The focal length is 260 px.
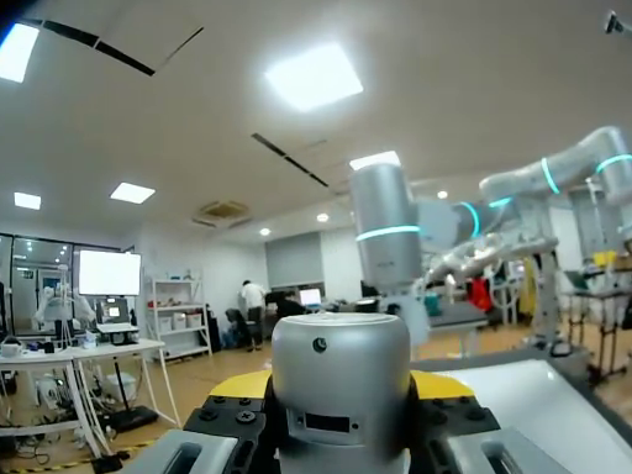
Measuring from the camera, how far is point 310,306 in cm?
513.8

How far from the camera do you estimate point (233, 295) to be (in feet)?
17.669

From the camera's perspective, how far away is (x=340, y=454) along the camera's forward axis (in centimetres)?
6.1

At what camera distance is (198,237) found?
5.098 metres

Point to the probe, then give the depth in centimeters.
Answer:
(341,412), 6.6 centimeters

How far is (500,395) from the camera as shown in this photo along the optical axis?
1.181 feet

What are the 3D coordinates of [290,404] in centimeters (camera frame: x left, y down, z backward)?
(1.0, 5.4, -7.3)

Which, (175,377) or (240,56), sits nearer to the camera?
(240,56)

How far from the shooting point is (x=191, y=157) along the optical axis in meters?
2.709

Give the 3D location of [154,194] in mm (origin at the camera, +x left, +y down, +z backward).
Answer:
(2410, -677, -3340)

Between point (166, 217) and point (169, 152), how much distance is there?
2.151 meters

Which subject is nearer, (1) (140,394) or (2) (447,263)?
(2) (447,263)

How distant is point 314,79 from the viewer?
1.758 metres

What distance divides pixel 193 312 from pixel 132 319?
152.2 centimetres

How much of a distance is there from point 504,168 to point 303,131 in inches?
124.52

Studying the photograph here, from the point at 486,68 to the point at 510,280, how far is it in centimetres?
396.7

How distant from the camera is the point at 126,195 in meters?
3.071

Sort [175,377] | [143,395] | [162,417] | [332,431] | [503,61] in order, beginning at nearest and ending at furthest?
[332,431] → [503,61] → [162,417] → [143,395] → [175,377]
